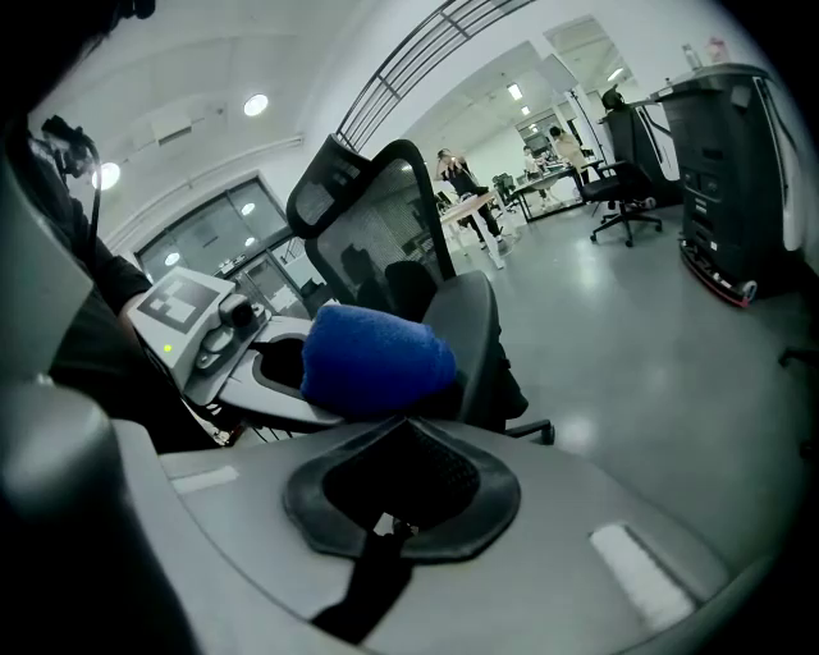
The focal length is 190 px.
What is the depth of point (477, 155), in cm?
441.6
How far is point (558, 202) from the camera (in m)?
2.305
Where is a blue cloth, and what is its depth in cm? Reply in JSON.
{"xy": [371, 362], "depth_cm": 9.4}
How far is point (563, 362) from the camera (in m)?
0.826
